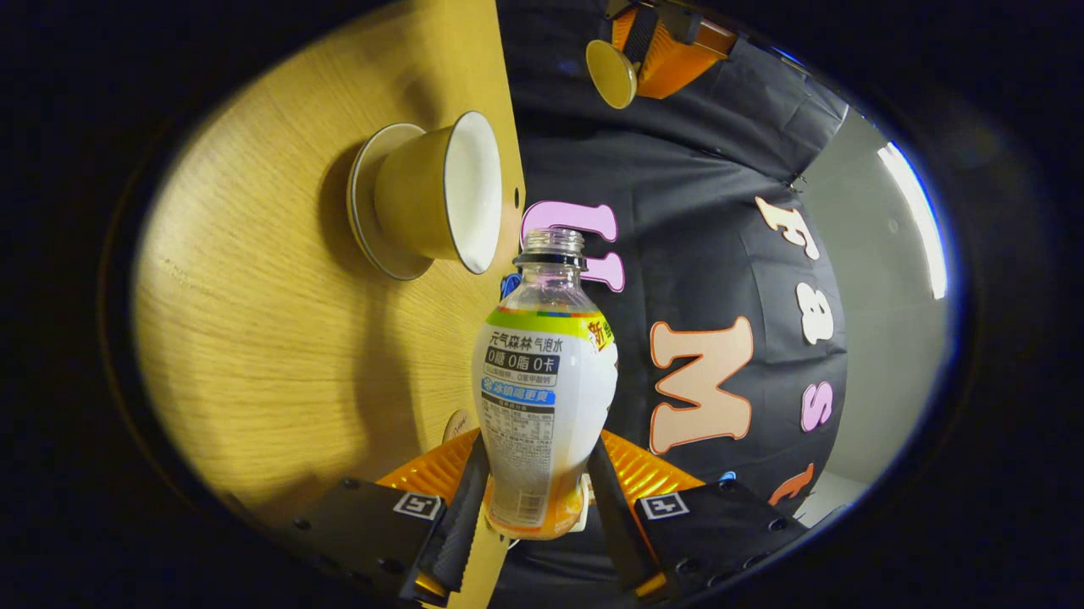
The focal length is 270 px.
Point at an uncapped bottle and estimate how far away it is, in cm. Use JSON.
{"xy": [544, 380], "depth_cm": 9.2}
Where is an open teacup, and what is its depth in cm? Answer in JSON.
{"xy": [436, 197], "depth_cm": 10.1}
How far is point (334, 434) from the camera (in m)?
0.087
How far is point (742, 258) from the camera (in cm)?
70.4
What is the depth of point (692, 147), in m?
0.750
